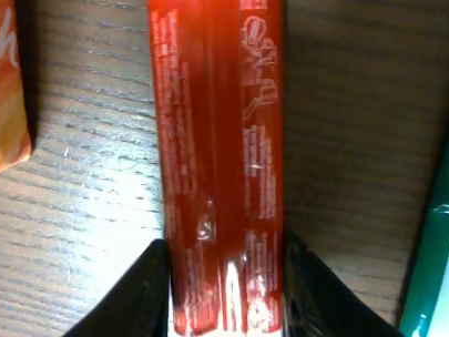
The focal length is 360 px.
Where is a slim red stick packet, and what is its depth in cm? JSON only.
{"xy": [221, 104], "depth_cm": 7.7}
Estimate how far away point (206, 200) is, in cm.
8.1
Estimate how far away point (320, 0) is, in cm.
8.0
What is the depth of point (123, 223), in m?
0.100
